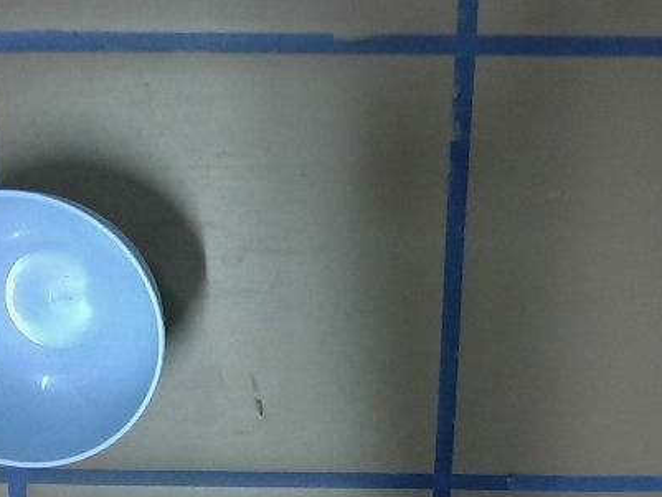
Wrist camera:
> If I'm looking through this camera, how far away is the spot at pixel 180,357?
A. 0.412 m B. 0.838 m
A. 0.412 m
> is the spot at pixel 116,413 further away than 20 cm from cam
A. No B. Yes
B. Yes
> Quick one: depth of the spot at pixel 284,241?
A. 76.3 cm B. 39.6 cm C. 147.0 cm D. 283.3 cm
B. 39.6 cm
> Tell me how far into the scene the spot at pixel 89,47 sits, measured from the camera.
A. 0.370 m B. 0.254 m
A. 0.370 m
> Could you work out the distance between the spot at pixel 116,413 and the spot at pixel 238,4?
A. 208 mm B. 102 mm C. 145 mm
A. 208 mm
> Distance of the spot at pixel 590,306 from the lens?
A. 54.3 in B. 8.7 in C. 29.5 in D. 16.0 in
D. 16.0 in
